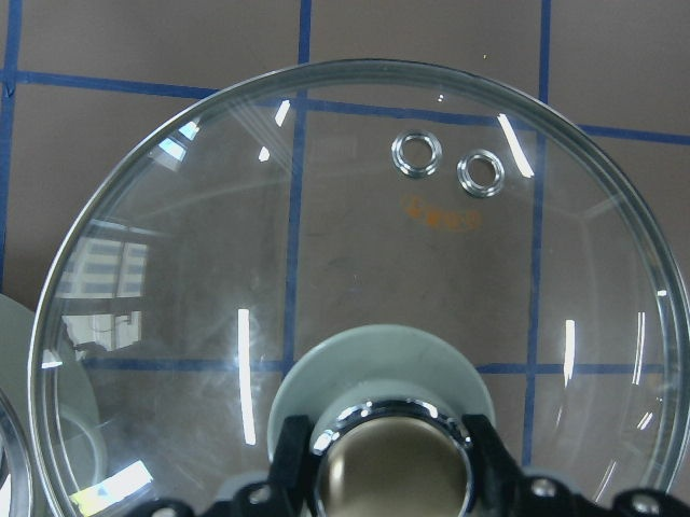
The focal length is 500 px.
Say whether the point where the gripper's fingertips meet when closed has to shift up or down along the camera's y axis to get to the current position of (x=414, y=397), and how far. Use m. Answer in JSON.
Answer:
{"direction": "up", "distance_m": 0.022}

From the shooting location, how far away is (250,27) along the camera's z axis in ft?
1.450

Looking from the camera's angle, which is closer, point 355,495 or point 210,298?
point 355,495

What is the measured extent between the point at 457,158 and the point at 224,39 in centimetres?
29.0

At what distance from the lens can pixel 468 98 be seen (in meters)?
0.199

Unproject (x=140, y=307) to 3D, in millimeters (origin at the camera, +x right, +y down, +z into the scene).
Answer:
(-86, 21, 203)

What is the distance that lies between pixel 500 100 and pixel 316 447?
0.485 ft

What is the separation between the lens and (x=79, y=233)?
18.1 centimetres

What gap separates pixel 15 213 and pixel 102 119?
10.6 centimetres

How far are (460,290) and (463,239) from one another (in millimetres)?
52

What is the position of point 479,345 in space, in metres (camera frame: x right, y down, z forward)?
(0.123, 0.086, 0.479)

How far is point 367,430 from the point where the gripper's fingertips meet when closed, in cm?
3.8

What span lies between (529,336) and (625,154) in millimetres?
209

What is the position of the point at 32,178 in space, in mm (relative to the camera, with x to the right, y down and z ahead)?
(-265, -64, 413)

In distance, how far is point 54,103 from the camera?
0.415m

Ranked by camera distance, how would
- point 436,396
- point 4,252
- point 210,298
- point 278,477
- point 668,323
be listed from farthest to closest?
point 4,252
point 210,298
point 668,323
point 436,396
point 278,477

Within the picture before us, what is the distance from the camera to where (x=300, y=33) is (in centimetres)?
44.9

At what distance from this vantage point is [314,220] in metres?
0.424

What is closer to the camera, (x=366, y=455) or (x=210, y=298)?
(x=366, y=455)

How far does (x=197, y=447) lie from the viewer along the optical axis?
21.5 centimetres

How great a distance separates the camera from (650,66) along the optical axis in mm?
506

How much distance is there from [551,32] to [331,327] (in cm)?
35.9

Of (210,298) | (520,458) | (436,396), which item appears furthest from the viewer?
(520,458)

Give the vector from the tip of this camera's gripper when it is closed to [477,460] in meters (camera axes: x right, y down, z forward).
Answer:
(0.024, -0.003, -0.021)

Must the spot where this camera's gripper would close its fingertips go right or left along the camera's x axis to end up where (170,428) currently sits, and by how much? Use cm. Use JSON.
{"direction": "left", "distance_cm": 8.7}

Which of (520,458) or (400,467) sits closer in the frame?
(400,467)

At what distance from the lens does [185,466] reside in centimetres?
20.9
